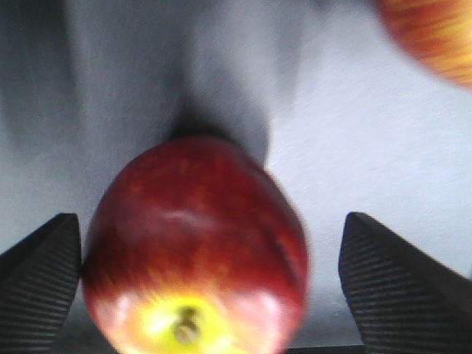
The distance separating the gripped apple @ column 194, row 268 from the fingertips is 0.016 meters.
